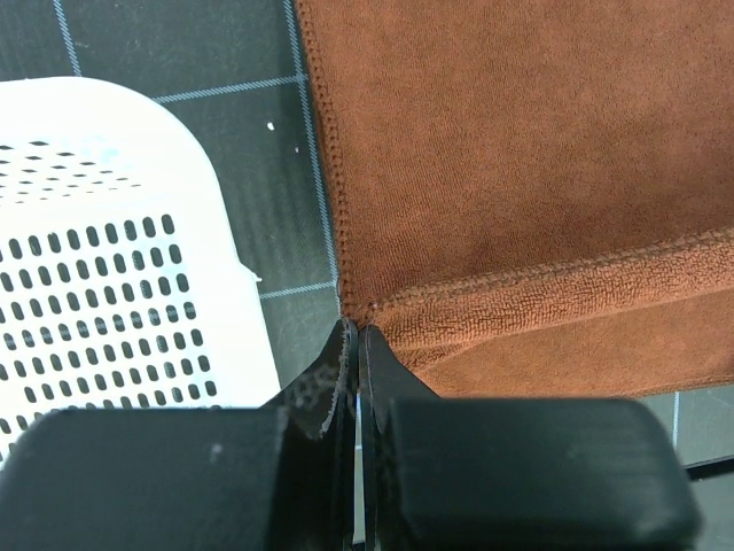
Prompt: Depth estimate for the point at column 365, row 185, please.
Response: 19.9 centimeters.

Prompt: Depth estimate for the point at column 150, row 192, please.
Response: 22.9 centimeters.

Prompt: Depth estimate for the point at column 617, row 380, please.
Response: 28.6 centimeters.

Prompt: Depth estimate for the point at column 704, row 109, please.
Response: 22.5 centimeters.

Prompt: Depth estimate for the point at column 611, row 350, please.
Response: 28.0 centimeters.

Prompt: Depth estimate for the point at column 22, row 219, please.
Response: 22.2 centimeters.

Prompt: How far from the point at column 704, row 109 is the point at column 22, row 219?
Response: 34.8 centimeters.

